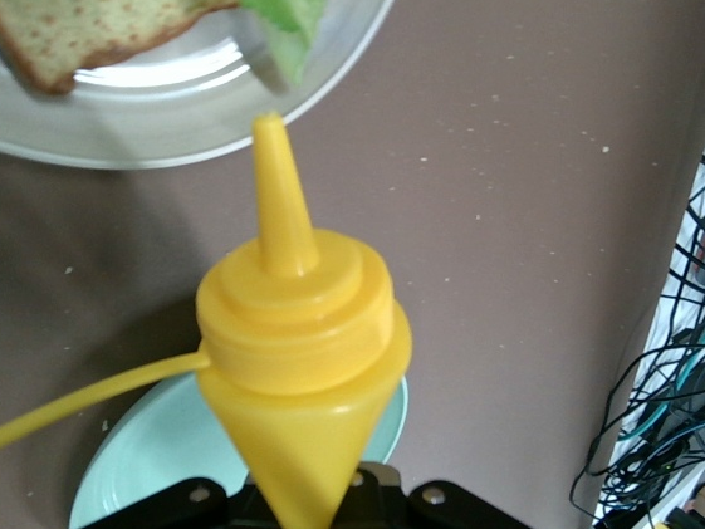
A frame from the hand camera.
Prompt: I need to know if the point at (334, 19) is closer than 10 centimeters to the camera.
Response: No.

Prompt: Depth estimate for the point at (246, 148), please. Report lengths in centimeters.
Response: Looking through the camera, the point at (246, 148) is about 21.2 centimeters away.

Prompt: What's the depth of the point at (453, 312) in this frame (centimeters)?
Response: The point at (453, 312) sits 35.2 centimeters from the camera.

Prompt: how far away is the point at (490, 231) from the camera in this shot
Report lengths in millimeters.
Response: Relative to the camera, the point at (490, 231) sits at a depth of 330 millimeters.

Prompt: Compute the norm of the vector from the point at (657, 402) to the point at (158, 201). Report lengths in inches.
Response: From the point at (657, 402) to the point at (158, 201) it is 33.3 inches.

